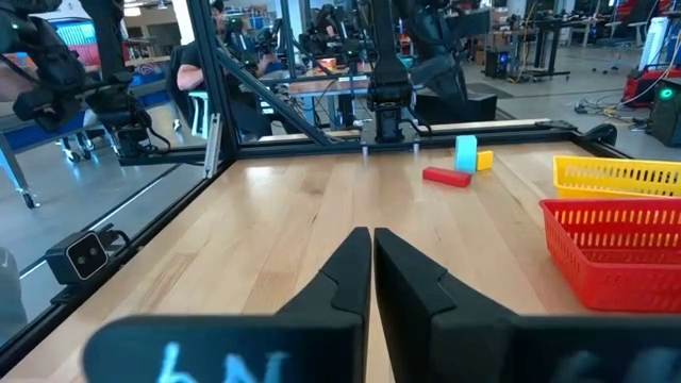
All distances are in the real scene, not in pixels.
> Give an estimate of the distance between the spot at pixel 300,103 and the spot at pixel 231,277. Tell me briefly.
Approximately 172.3 cm.
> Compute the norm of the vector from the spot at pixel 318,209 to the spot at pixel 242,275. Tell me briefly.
Close to 16.6 cm.
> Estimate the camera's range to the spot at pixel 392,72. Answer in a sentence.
The depth is 68.4 cm.
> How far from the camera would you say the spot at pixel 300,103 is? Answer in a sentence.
The depth is 199.9 cm.
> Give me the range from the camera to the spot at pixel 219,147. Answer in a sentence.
It's 75.6 cm away.
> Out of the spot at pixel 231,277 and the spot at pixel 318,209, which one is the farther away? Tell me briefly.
The spot at pixel 318,209.
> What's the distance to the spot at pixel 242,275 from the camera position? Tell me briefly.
About 38.7 cm.
